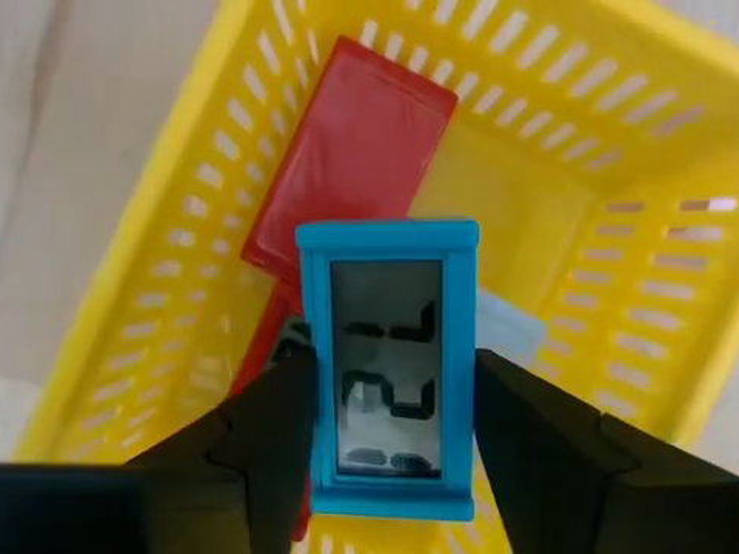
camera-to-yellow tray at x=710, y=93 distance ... 0.11m
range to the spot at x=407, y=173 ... 0.12m
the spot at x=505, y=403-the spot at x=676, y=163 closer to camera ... The spot at x=505, y=403
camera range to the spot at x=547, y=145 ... 0.14m
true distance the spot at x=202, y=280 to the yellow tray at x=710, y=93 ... 0.12m
